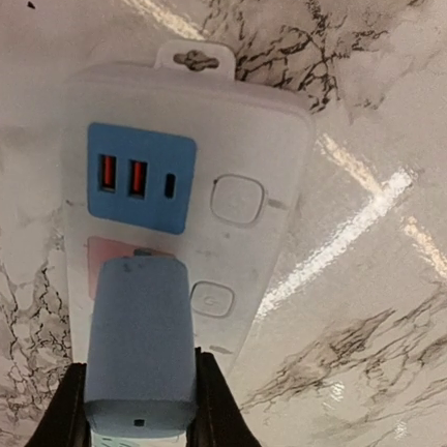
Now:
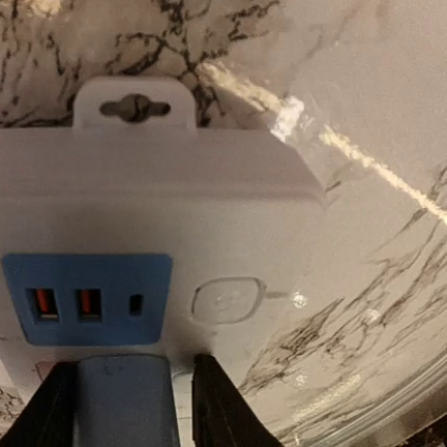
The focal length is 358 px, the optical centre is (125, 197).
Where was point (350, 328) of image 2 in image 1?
[392, 352]
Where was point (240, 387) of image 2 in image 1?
[278, 380]
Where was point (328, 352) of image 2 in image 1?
[366, 373]
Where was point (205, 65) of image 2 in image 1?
[333, 61]
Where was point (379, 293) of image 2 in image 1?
[425, 320]
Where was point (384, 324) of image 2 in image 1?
[422, 363]
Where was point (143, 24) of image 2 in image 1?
[300, 23]
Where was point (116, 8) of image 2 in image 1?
[286, 8]
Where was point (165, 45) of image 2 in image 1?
[311, 40]
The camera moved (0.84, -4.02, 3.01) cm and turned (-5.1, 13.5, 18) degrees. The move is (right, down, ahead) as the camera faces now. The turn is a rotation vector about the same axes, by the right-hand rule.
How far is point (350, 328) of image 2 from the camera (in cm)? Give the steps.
Same point in image 1: (392, 352)
Lens distortion: too large to triangulate
Depth by eye ≈ 14.8 cm
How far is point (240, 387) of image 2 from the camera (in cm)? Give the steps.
Same point in image 1: (278, 380)
Lens distortion: too large to triangulate
Depth by eye ≈ 17.3 cm
